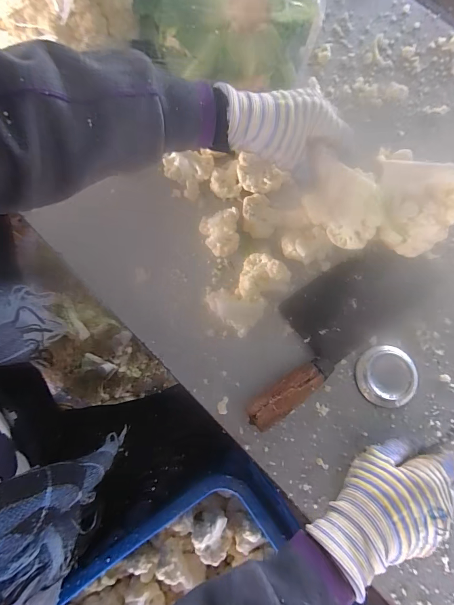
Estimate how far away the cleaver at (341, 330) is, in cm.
34.3
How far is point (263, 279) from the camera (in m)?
0.332
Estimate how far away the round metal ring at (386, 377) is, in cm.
33.7
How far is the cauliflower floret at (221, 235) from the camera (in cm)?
36.3
